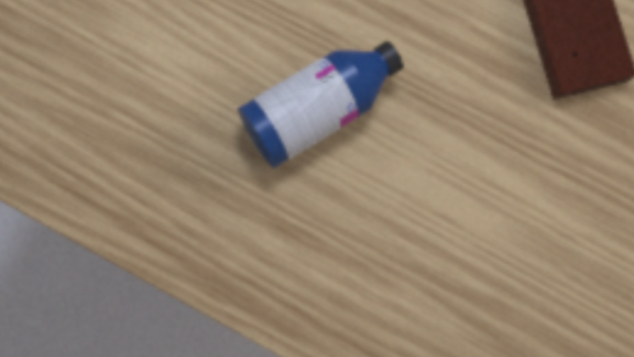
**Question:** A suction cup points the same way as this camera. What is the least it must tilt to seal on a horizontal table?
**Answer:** 11 degrees

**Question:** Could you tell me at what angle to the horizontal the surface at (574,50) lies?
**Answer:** 0 degrees

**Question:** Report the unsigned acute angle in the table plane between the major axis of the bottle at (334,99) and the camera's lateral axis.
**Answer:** 32 degrees

